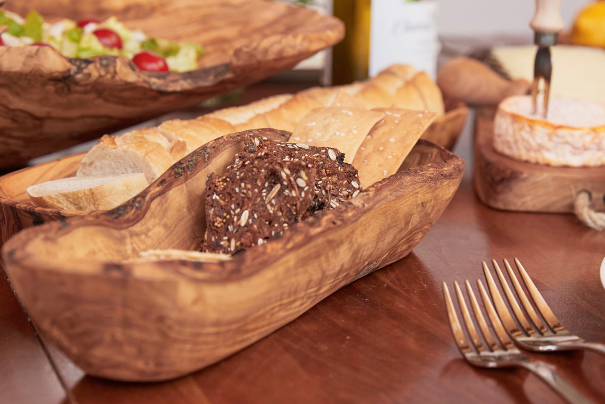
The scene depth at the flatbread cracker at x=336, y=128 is 16.1 inches.
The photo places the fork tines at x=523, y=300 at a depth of 13.6 inches.
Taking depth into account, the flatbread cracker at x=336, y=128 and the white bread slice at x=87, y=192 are 5.5 inches apart.
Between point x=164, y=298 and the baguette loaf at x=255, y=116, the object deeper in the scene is the baguette loaf at x=255, y=116.
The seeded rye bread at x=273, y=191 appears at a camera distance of 13.4 inches.
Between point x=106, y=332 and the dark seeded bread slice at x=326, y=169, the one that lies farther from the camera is the dark seeded bread slice at x=326, y=169.
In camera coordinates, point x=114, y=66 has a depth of 17.4 inches.
